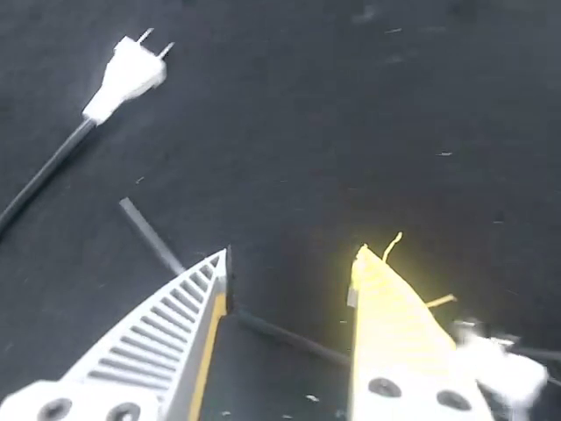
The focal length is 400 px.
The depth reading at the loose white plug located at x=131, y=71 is 0.198m.
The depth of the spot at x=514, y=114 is 0.239m.
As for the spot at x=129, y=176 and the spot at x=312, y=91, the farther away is the spot at x=312, y=91.
